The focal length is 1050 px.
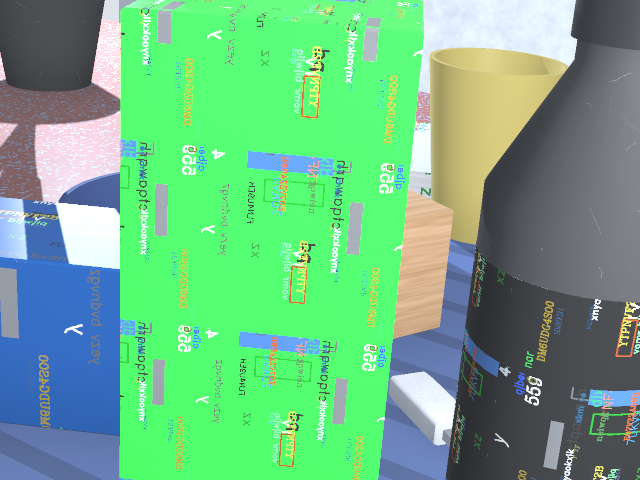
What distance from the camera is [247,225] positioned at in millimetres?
276

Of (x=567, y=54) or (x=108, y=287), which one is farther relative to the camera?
(x=567, y=54)

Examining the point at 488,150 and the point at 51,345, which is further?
the point at 488,150

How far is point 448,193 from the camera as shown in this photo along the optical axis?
0.63m

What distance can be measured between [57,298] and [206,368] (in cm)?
11.9

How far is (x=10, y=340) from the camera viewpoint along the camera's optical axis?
39.8 centimetres

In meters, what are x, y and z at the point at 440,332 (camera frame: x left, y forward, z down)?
(-0.059, 0.518, 0.046)

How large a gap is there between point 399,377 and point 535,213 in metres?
0.18

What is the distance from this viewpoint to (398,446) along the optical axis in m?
0.42

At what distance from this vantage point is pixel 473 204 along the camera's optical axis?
62.7 cm

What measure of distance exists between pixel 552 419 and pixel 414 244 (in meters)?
0.21

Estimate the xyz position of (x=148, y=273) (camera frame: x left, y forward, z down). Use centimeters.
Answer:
(4.6, 28.4, 0.9)

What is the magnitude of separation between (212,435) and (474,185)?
355 mm

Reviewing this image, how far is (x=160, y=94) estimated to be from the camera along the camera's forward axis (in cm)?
26.6

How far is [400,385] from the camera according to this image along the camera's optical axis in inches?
17.43

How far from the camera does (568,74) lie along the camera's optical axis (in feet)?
0.95
